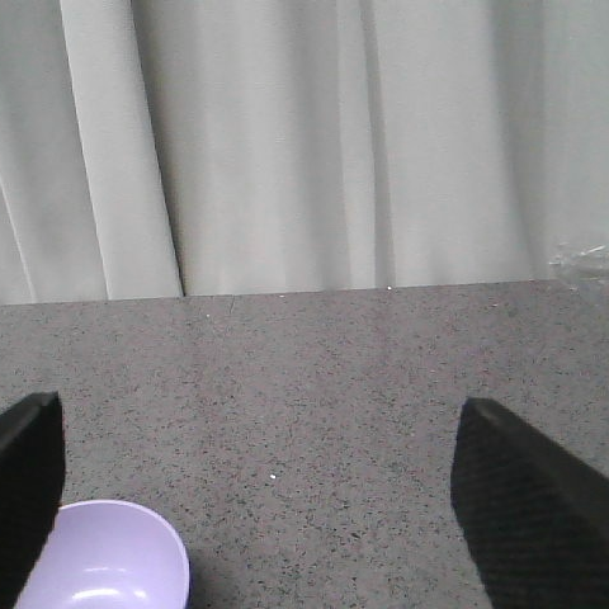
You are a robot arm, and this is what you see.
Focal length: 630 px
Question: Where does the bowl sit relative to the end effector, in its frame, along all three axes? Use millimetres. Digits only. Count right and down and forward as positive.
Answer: [-94, 229, 210]

